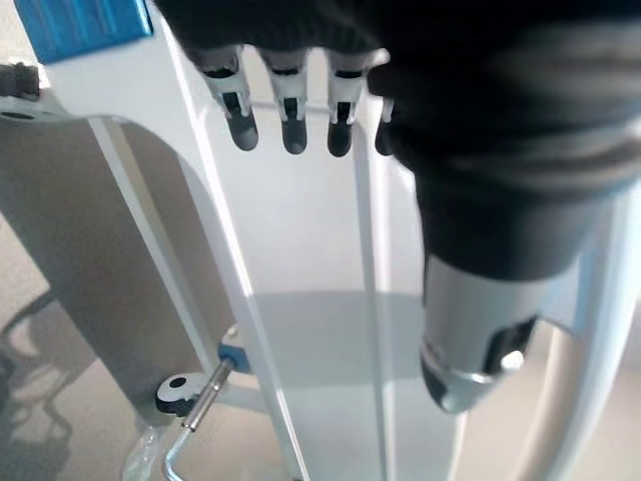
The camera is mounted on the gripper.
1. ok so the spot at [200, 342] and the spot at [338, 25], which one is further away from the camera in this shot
spot at [200, 342]
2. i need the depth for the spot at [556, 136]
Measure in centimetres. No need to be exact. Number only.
5
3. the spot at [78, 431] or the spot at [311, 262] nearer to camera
spot at [311, 262]
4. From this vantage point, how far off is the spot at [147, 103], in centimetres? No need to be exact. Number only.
22
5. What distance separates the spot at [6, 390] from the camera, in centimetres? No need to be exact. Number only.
51
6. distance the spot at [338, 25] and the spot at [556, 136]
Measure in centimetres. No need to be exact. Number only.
4
